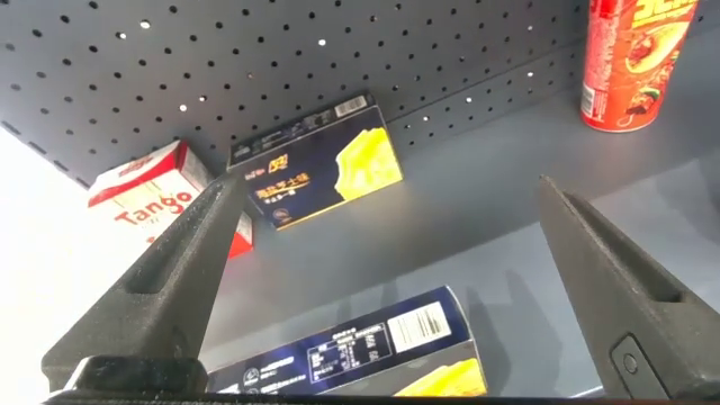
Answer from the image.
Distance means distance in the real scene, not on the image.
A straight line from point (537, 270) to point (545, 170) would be 11.8 centimetres long.
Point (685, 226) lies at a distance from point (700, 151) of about 9.5 centimetres.
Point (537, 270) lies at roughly 31.5 centimetres from the camera.
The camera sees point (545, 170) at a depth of 37.8 centimetres.
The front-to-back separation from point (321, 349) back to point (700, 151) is 13.6 centimetres.
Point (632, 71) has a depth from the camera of 32.5 centimetres.
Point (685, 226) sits 30.3 centimetres from the camera.
